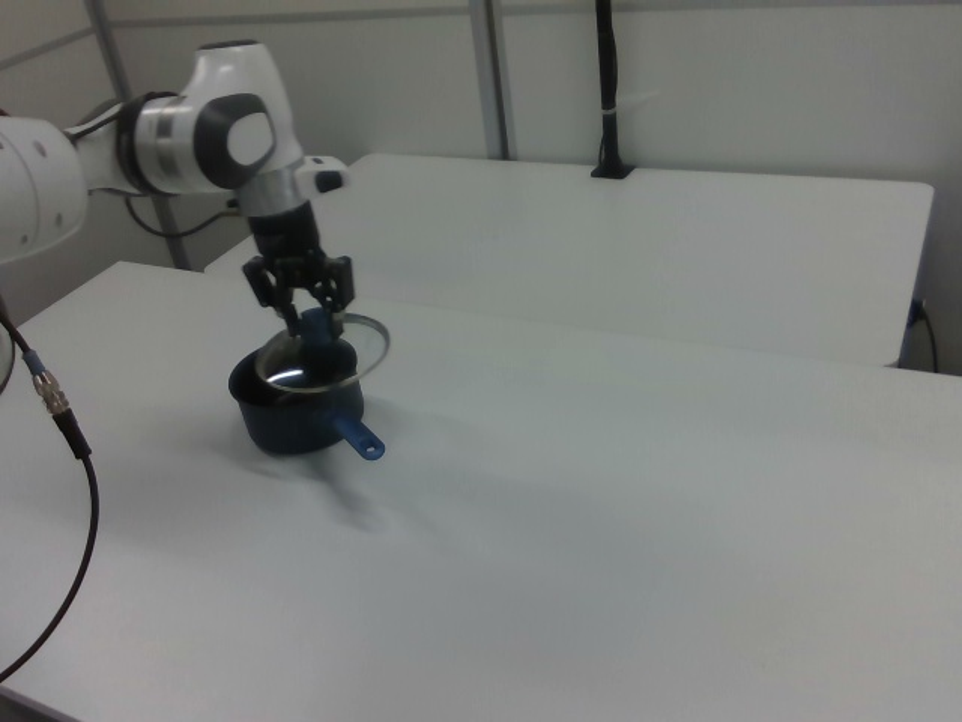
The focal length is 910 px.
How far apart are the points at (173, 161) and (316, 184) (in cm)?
17.6
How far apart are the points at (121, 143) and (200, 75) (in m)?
0.10
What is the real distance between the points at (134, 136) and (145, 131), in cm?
1.4
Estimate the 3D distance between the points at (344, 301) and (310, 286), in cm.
4.4
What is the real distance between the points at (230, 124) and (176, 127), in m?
0.05
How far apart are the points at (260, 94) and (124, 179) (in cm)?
16.5
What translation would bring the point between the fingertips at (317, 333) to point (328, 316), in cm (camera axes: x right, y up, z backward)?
1.9, 1.9, 3.7
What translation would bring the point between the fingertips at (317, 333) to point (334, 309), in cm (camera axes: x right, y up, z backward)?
2.7, 2.8, 4.2
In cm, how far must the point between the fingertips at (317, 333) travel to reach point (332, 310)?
5.8
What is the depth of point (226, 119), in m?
0.89
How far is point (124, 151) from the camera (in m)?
0.91
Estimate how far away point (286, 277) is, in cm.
109.4
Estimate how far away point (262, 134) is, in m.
0.93
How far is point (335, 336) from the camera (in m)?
1.12
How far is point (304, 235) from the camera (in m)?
1.05
